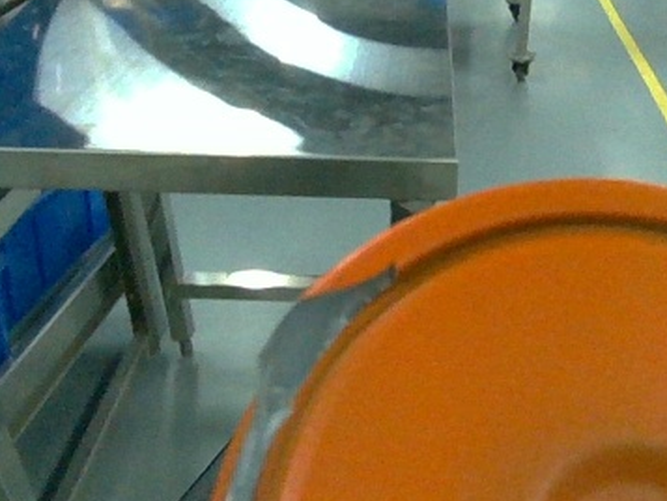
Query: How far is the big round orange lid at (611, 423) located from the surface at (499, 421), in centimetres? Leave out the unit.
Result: 1.4
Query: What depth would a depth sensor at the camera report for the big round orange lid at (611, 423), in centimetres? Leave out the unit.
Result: 9.4
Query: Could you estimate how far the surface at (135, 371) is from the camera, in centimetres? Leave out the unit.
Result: 148.4
